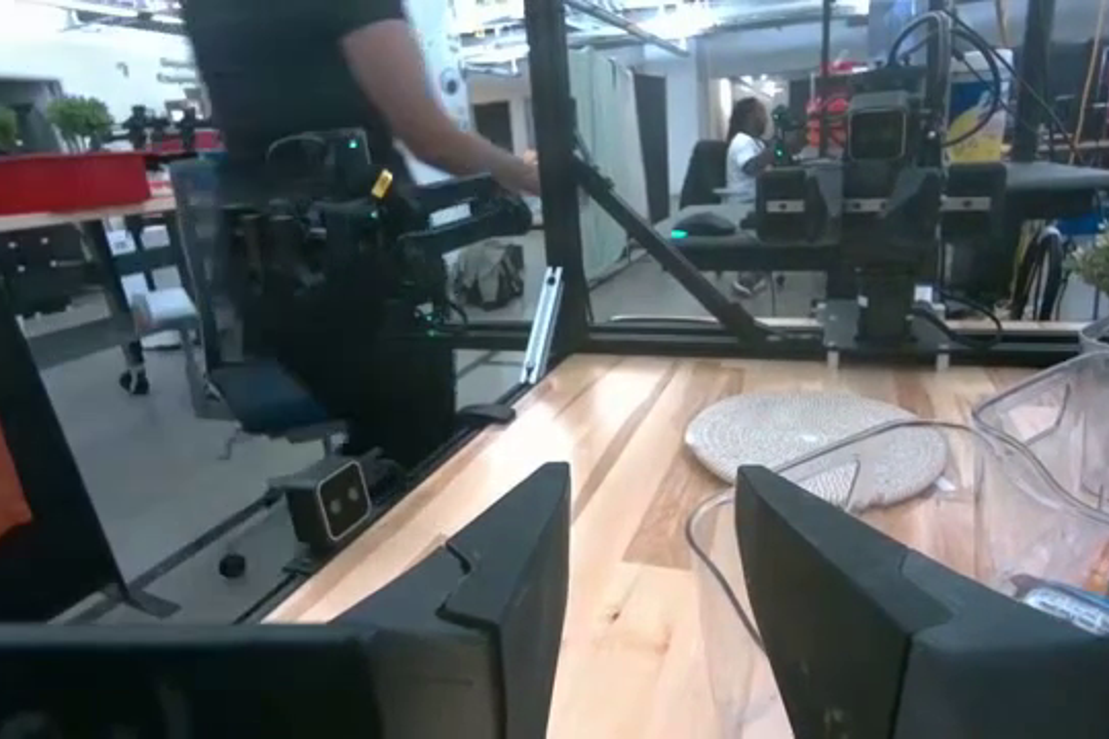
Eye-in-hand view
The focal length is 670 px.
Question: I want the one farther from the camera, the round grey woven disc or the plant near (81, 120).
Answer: The plant

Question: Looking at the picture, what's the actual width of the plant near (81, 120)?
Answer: 0.20 meters

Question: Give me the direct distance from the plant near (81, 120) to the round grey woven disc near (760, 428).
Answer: 3.05 meters

